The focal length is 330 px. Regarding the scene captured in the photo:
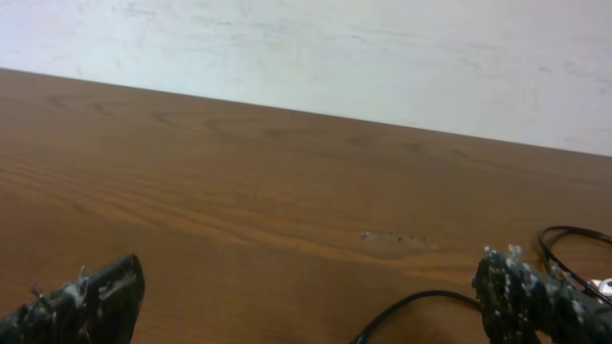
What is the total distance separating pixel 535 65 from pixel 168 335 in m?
0.608

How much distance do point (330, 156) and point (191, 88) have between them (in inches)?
12.48

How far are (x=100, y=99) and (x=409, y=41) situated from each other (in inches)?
21.11

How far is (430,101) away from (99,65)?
619mm

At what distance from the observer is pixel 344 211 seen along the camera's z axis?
1.257 feet

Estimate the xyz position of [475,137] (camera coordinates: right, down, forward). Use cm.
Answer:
(29.8, -6.1, 58.5)

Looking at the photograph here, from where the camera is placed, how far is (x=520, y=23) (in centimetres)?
49.2

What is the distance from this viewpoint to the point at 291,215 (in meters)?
0.368

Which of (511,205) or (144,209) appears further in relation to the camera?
(511,205)

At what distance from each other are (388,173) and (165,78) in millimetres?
450

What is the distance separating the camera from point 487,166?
49.9 cm

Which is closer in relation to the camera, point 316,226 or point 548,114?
point 316,226

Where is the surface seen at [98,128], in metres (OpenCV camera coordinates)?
(-0.312, -0.065, 0.492)

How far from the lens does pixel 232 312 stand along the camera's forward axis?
0.870 ft

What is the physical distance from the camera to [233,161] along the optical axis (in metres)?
0.450

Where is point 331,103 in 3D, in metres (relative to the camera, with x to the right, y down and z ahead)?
(0.045, -0.122, 0.595)

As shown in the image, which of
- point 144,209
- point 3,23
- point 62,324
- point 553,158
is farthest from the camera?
point 3,23

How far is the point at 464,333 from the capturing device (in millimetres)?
269

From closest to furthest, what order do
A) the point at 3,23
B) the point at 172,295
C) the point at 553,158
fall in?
the point at 172,295, the point at 553,158, the point at 3,23

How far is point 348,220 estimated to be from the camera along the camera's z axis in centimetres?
37.0

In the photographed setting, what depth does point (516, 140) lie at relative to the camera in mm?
579

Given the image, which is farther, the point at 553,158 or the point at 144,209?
the point at 553,158

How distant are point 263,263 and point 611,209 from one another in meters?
0.457
